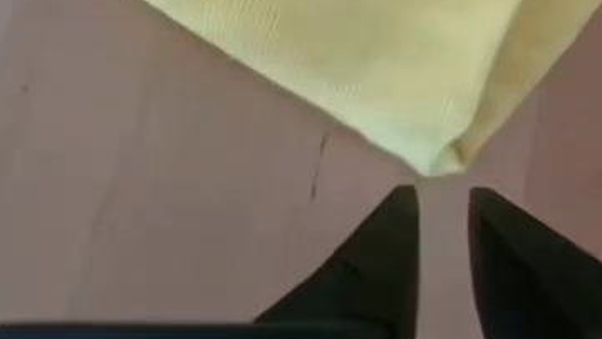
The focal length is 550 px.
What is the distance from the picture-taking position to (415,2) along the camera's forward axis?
0.607 ft

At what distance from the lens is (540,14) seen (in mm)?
193

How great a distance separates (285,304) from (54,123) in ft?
0.511

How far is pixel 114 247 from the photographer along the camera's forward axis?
0.190m

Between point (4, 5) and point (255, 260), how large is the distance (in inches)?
4.89

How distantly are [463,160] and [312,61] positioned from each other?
2.49 inches

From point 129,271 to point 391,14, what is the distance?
123 mm

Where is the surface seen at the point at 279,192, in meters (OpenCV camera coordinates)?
(-0.007, 0.008, 0.192)

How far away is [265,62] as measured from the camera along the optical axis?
7.41 inches

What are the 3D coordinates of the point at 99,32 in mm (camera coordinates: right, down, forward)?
(-69, -48, 199)

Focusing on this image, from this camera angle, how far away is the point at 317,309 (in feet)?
0.204

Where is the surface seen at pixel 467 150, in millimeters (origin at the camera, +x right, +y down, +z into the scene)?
(59, -7, 187)

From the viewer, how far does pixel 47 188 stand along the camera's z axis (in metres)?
0.193

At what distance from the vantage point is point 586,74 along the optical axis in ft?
0.647

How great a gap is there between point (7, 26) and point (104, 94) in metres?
0.041

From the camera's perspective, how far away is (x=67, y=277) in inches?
7.44

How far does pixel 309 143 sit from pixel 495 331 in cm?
12.1

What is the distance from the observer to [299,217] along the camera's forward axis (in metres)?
0.191
